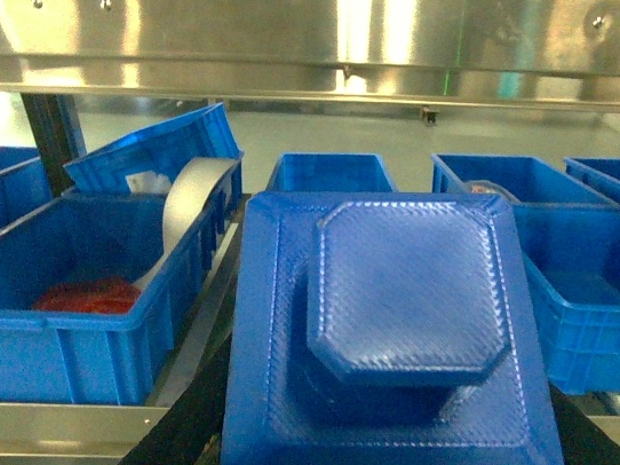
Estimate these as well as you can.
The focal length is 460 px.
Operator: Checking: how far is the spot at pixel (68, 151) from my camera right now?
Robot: ~1.229 m.
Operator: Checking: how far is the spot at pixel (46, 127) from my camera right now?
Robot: ~1.213 m.
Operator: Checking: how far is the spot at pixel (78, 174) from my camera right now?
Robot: ~1.069 m.
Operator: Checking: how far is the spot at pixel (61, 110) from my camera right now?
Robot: ~1.199 m.
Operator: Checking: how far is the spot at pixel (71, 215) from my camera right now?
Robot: ~1.039 m.
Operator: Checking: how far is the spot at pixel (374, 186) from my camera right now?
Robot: ~1.470 m.
